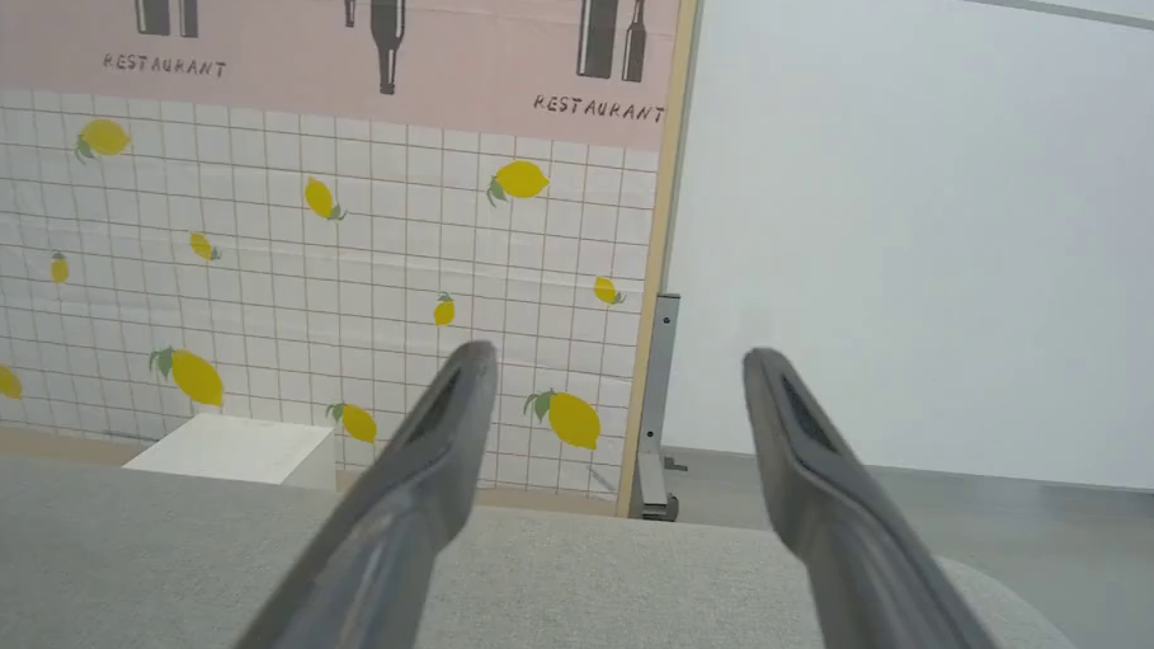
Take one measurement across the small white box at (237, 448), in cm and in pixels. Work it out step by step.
True span ≈ 24.5 cm
Opposite edges: (162, 440), (336, 459)
Span in pixels = sqrt((336 - 162)^2 + (459 - 440)^2) = 175 px
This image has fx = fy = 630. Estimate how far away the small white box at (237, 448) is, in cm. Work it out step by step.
Distance = focal length * true span / span in pixels = 630 * 24.5 / 175 = 88.2 cm
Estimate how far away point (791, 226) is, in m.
1.051
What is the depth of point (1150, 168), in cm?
101.2
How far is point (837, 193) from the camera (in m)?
1.035
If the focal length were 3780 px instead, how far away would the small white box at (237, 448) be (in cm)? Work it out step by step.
Distance = focal length * true span / span in pixels = 3780 * 24.5 / 175 = 529.2 cm
